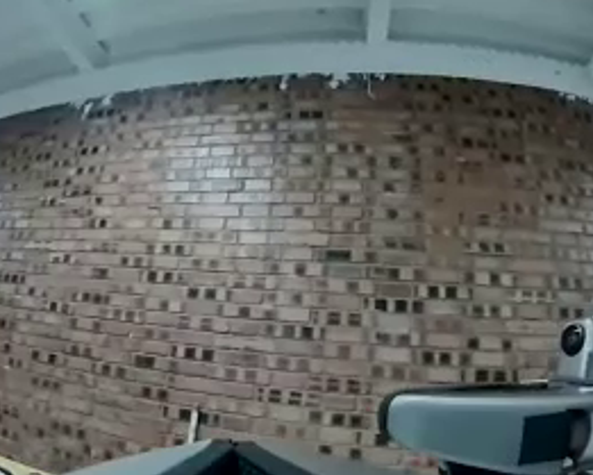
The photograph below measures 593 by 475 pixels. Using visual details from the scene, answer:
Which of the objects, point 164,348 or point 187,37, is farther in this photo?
point 187,37

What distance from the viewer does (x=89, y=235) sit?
141.9cm

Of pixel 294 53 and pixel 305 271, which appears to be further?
pixel 294 53

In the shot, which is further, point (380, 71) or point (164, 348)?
point (380, 71)

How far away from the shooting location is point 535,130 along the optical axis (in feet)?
4.930

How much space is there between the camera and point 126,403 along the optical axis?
1164mm

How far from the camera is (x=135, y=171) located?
151.7cm

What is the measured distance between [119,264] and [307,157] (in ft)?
3.103

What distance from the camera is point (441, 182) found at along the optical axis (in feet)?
4.675

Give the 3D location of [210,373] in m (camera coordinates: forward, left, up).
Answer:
(1.201, 0.316, -0.517)

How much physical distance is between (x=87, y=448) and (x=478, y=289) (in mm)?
1706

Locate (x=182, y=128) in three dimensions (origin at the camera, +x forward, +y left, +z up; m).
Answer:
(1.585, 0.535, 0.542)

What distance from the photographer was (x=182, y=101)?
164.5cm

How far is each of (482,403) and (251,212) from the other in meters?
1.318

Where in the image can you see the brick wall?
(357, 273)

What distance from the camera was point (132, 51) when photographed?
76.02 inches

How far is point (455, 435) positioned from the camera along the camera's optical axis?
132mm

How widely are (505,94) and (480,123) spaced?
26.9 cm
